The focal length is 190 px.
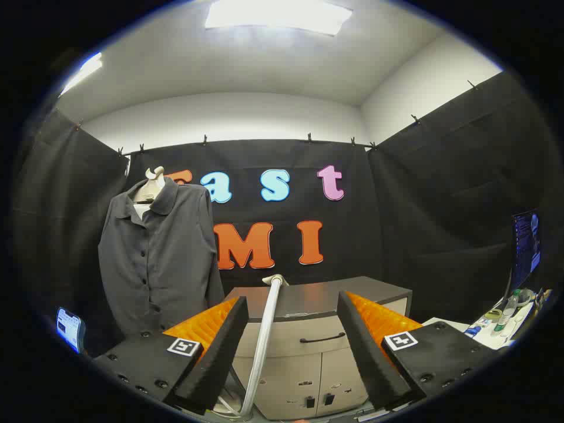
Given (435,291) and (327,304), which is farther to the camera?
(435,291)

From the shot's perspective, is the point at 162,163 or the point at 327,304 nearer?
the point at 327,304

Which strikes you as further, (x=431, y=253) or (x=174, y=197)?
(x=431, y=253)

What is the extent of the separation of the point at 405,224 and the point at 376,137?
5.377ft

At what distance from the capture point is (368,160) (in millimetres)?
1585

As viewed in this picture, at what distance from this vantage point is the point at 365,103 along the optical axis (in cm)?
230.2

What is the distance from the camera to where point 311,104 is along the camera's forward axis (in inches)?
92.65

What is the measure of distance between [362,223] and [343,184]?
37.9cm

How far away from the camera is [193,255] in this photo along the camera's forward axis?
49.7cm

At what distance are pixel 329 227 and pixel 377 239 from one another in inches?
17.00

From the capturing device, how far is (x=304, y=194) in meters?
1.392

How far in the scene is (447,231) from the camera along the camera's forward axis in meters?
0.836

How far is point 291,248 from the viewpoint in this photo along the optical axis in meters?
1.284

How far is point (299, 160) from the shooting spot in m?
1.476

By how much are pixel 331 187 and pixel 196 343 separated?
1.462 m

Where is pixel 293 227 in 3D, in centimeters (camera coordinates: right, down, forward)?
(7.9, 12.3, 132.1)

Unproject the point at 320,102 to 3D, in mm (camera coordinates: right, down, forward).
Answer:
(546, -1877, 2402)

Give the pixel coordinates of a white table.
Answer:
(494, 338)
